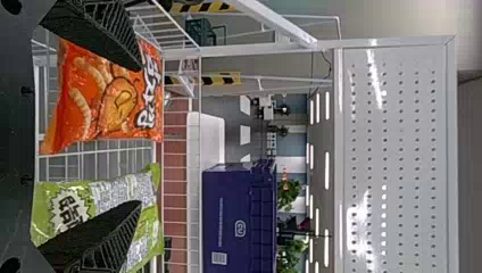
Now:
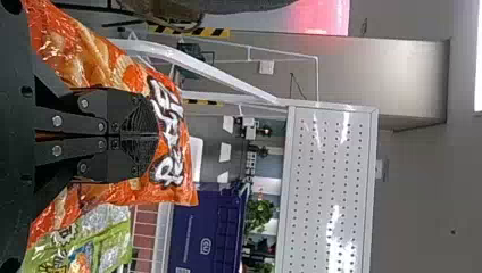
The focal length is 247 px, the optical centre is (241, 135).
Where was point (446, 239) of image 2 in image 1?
out of view
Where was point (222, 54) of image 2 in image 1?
[233, 28]
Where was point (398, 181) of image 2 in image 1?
hidden
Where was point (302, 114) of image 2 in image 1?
[353, 57]
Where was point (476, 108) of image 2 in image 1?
out of view
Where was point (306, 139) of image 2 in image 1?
[360, 88]
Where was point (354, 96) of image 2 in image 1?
hidden
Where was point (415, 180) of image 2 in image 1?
[457, 142]
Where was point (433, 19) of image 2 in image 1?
out of view
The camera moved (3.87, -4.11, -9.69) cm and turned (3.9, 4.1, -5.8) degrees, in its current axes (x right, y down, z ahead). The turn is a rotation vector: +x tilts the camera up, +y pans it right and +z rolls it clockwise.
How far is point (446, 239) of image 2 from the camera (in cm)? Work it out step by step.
Match in image 1: out of view, so can't triangulate
Depth: about 191.2 cm
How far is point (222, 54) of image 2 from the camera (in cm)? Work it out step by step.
Match in image 1: (233, 28)
Lens distortion: small
With the camera's turn undone = (233, 28) rotated by (-3.9, -4.1, 5.8) degrees = (226, 46)
Disparity in y = 46 - 54 = -8 px, too small to triangulate
Depth: about 222.8 cm
